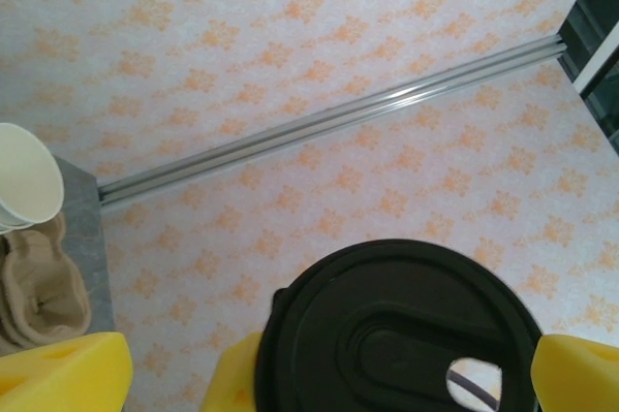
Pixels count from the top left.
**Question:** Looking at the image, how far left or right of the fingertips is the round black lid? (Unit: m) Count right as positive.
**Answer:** +0.010

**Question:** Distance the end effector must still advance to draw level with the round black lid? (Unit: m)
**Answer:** 0.020

